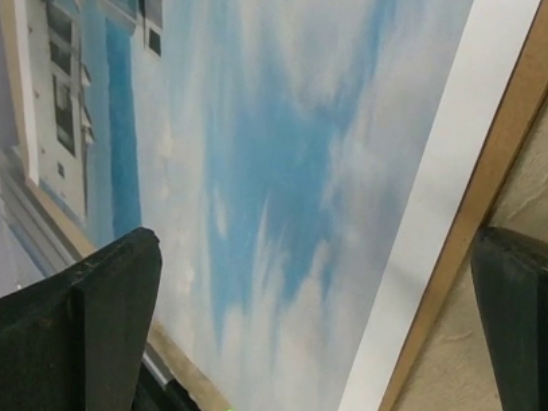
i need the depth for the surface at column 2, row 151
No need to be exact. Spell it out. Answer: Fifty-one centimetres
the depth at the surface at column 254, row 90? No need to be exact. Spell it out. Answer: Twenty centimetres
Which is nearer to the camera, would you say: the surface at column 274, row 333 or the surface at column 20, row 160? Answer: The surface at column 274, row 333
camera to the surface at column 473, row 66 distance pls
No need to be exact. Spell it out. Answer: Thirteen centimetres
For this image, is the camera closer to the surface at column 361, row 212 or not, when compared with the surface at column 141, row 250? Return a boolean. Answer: False
